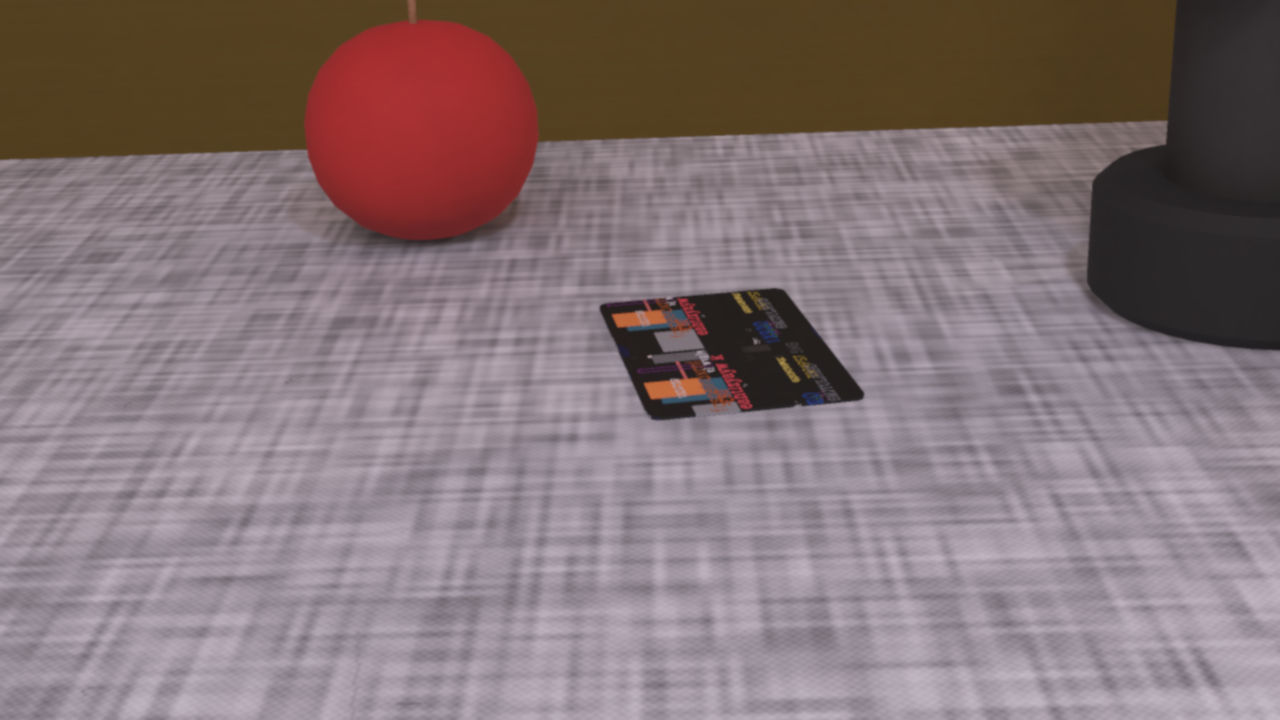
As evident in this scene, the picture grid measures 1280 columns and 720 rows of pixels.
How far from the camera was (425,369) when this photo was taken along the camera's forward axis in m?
0.451

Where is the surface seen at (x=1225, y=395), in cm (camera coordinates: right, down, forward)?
(14.1, 0.9, 41.6)

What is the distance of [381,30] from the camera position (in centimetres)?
53.9

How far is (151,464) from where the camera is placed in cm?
40.1

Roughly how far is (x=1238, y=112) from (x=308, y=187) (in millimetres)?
330

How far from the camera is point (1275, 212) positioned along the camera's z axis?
1.429ft

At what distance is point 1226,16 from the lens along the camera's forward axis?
0.435 m

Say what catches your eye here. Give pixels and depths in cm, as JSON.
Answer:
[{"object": "card", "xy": [725, 354], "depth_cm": 45.1}]

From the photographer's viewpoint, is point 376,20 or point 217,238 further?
point 376,20

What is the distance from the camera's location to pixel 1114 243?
1.511 feet

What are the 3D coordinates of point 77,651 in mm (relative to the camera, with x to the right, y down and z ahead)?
(-105, 54, 322)

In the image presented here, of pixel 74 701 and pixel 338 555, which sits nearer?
pixel 74 701

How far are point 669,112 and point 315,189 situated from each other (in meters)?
0.384

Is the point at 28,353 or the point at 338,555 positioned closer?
the point at 338,555

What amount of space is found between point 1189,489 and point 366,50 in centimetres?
28.5

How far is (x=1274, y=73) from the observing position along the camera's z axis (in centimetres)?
43.2

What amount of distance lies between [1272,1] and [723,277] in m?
0.170

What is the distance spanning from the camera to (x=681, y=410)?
417 millimetres
